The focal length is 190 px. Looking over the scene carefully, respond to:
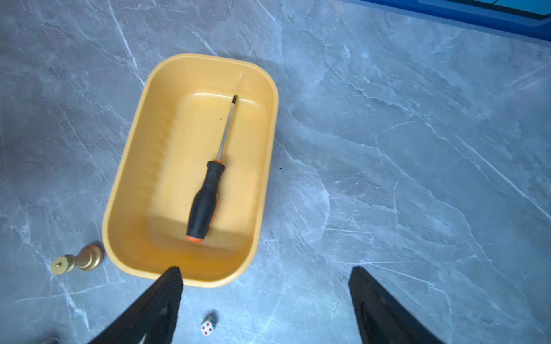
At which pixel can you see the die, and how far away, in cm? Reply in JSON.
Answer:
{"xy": [208, 328], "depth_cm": 23.1}

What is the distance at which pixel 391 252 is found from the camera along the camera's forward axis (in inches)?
10.38

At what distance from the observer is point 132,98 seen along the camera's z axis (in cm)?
30.3

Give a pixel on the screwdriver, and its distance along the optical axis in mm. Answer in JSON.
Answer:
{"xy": [208, 191], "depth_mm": 247}

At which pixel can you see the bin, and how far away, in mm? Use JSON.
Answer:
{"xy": [191, 59], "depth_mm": 246}

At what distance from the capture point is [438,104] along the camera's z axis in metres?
0.311

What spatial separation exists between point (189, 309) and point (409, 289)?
0.288 meters

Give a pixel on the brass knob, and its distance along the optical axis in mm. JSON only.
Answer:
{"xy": [77, 261], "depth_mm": 230}

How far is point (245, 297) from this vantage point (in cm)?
24.9

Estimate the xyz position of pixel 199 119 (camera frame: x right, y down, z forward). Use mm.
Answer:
(-107, -67, 292)

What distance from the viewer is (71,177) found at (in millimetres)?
276

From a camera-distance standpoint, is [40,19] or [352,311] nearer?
[352,311]

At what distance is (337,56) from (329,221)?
0.829ft

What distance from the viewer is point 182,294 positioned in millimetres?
249

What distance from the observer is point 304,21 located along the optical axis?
338 millimetres

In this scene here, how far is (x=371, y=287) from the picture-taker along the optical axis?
76 millimetres

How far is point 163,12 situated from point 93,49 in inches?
5.08

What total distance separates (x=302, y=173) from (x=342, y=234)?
0.314ft

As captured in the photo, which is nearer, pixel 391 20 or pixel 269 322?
pixel 269 322

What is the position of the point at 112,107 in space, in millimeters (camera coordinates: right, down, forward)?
(-243, -86, 299)

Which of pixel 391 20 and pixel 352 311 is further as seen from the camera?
pixel 391 20
